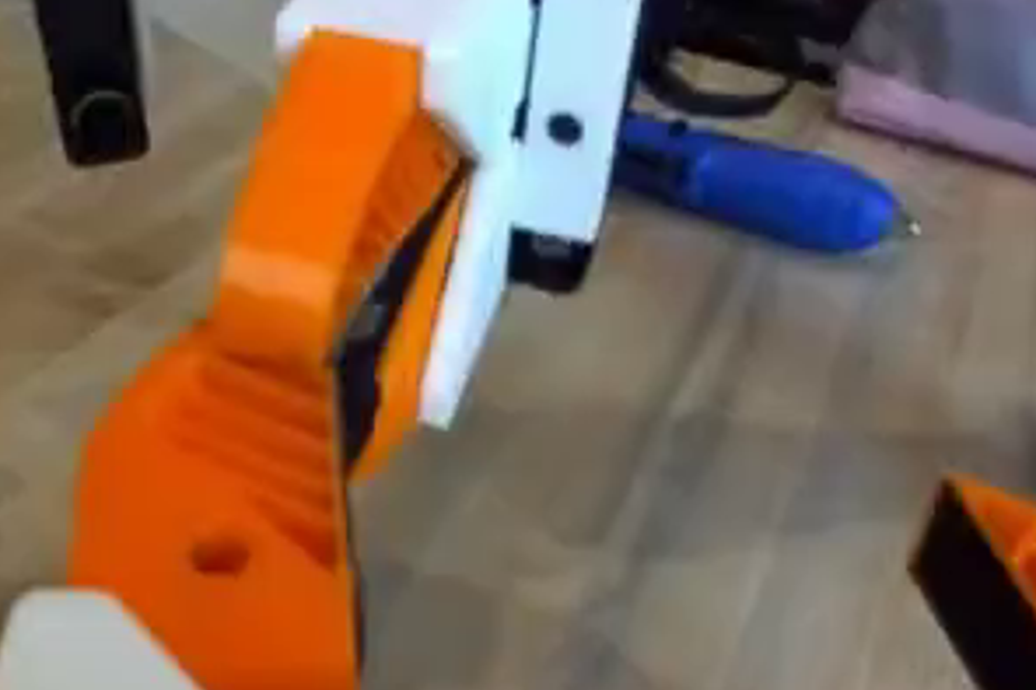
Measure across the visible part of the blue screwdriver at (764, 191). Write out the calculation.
Physical span ≈ 4.5 cm
Endpoints: (754, 233), (776, 148)
Apparent span = sqrt((776 - 754)^2 + (233 - 148)^2) = 88 px
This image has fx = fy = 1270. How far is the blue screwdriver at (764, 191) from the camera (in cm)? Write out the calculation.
Depth = focal length * physical span / apparent span = 1270 * 4.5 / 88 = 64.9 cm
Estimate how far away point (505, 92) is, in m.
0.245
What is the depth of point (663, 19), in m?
0.267
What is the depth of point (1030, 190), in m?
0.790
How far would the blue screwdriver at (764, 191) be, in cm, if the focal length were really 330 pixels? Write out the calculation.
Depth = focal length * physical span / apparent span = 330 * 4.5 / 88 = 16.9 cm
